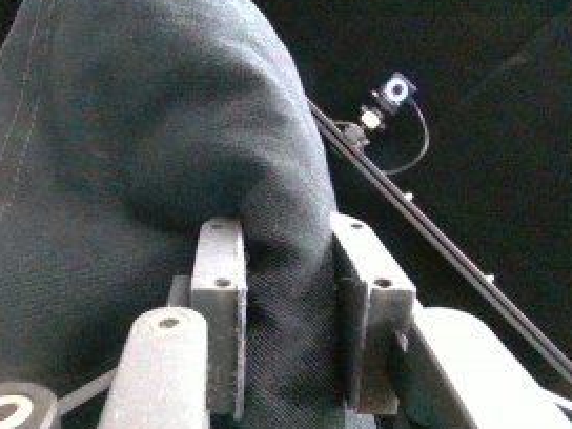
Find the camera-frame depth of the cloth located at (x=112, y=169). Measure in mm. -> 122 mm
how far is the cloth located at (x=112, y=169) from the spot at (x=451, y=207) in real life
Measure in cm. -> 127.6 cm
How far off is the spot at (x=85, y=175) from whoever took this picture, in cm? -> 12.4 cm
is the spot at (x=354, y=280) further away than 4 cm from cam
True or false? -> True
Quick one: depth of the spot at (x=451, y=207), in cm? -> 129.8 cm
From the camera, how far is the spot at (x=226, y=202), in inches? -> 4.3 in
